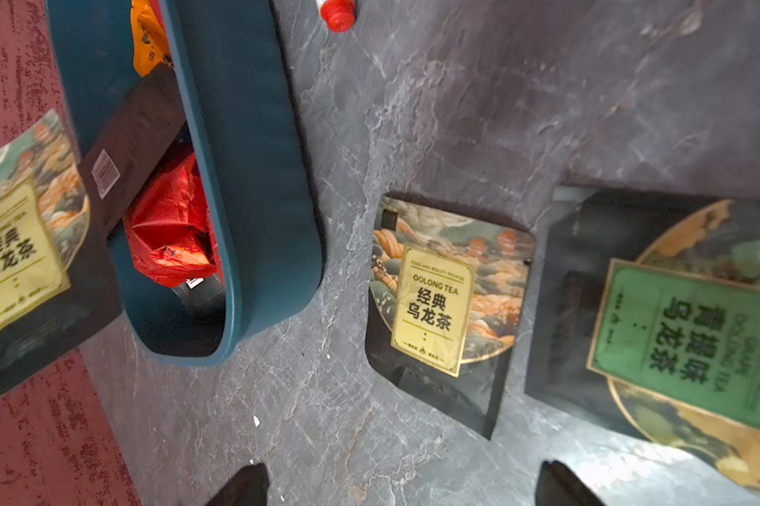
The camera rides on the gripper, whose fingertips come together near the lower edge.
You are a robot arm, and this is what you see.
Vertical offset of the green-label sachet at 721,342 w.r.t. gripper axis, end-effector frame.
up 23 millimetres
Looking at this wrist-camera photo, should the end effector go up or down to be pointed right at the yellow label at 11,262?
up
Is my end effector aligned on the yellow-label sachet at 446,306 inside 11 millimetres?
no
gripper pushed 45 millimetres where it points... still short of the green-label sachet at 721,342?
no
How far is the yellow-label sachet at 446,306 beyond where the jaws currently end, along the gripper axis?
82 millimetres
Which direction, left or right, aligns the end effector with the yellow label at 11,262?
left
